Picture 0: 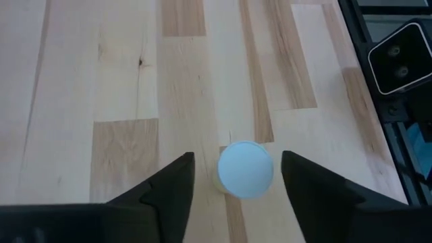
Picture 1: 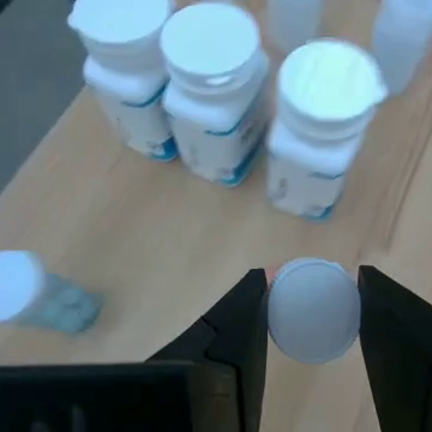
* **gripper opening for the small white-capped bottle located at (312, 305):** 0.9 in.
